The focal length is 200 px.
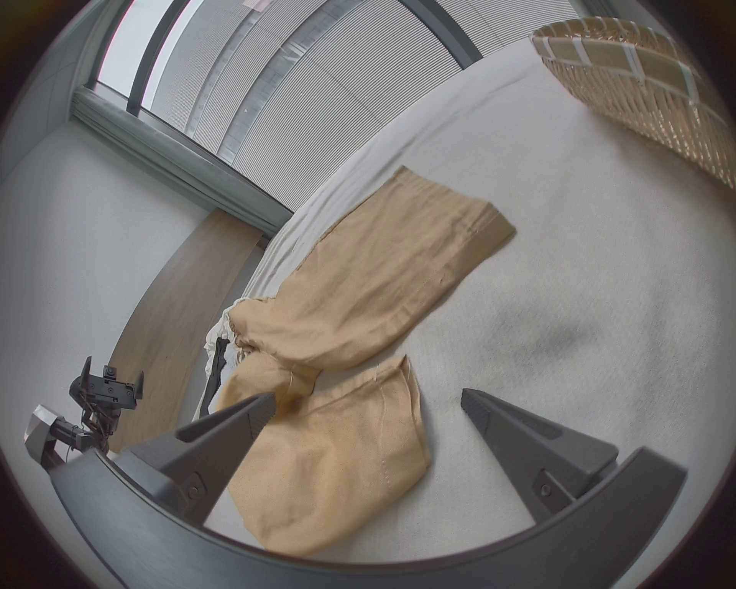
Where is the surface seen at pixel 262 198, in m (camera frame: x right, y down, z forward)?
(-0.675, -0.624, 1.116)

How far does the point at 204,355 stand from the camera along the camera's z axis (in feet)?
2.532

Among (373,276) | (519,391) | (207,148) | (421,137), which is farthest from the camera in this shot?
(207,148)

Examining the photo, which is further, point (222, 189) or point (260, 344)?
point (222, 189)

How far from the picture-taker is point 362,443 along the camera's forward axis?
0.105m

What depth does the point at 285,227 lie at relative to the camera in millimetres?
1124

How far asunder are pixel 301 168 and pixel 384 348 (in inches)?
52.27

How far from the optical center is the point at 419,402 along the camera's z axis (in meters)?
0.097

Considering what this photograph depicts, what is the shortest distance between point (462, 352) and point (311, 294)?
207mm

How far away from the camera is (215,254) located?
1.004 metres

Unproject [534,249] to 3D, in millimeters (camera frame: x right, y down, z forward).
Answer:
(91, -25, 87)

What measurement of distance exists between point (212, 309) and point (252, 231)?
25.46 inches

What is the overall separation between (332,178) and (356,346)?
97.9 centimetres

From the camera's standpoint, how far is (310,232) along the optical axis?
486 mm

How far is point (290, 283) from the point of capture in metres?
0.388

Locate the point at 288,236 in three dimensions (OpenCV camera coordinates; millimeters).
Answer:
(-335, -248, 788)

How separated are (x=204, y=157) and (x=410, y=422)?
5.373 feet

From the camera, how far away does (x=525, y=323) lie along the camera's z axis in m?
0.077

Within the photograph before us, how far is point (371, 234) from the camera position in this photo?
0.758ft

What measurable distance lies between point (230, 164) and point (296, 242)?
1118 millimetres

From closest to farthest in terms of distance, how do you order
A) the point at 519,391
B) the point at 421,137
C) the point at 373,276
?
the point at 519,391 < the point at 373,276 < the point at 421,137

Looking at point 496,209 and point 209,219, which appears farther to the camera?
point 209,219

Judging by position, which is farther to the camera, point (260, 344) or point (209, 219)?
point (209, 219)
